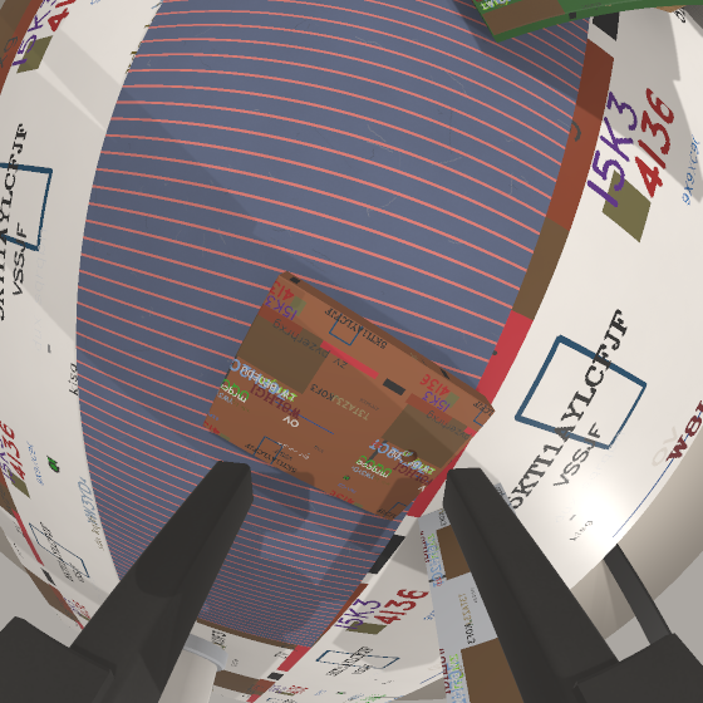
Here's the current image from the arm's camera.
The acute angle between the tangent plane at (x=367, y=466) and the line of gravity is 90 degrees.
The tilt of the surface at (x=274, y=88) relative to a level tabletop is 0 degrees.
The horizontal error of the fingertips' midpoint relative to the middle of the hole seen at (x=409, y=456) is 3 centimetres.
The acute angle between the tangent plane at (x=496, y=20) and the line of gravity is 54 degrees.
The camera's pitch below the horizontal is 70 degrees.
